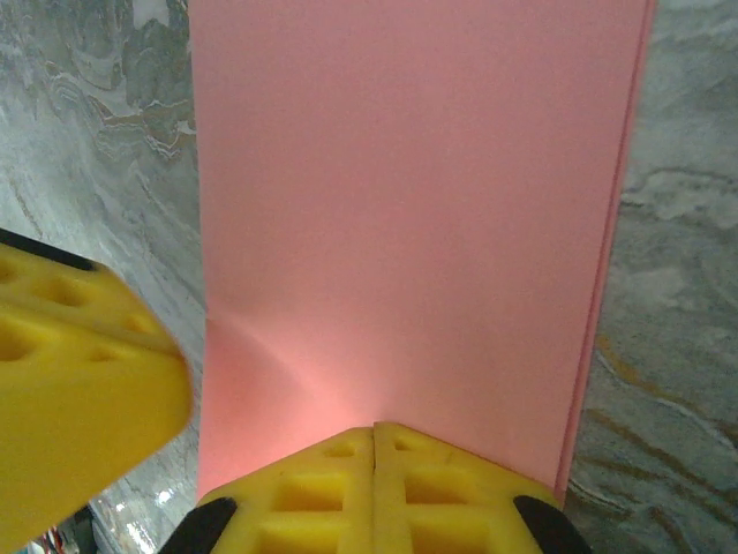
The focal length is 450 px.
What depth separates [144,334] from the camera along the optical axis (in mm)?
87

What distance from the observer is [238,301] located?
0.400ft

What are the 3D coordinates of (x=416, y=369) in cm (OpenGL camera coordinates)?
(0.9, -1.7, -8.4)

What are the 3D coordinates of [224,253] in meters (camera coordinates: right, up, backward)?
(-0.039, 0.007, -0.121)

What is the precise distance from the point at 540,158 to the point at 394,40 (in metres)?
0.03

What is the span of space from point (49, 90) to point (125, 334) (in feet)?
0.55

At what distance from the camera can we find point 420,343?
0.08 meters

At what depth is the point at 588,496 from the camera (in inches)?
2.62

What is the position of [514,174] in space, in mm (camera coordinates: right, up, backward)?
(21, 15, -64)

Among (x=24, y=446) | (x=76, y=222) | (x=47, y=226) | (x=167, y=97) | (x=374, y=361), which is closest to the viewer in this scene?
(x=24, y=446)

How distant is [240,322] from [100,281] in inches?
1.45

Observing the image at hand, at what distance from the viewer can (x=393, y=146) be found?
0.08 m

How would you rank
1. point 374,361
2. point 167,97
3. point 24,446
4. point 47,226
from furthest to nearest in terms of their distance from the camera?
1. point 47,226
2. point 167,97
3. point 374,361
4. point 24,446

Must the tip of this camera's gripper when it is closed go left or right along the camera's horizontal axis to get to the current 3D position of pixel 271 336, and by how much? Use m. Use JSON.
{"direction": "left", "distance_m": 0.026}

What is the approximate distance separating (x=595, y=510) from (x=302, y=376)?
6.6 cm

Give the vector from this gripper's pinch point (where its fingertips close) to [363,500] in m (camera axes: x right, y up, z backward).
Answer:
(-0.002, 0.004, 0.030)

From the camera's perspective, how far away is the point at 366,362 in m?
0.09

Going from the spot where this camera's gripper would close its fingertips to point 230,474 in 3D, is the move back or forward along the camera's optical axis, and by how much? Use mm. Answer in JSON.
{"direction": "forward", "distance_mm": 53}

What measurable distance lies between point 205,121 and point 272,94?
0.094 feet

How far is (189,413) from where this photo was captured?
89 mm

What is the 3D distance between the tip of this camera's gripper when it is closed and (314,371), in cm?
2.3

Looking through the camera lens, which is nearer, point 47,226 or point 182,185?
point 182,185

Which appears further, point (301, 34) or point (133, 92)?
point (133, 92)

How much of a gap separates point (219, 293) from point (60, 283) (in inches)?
1.65

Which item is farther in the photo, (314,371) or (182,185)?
(182,185)

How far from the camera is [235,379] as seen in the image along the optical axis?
0.13m

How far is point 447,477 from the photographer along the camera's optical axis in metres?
0.07
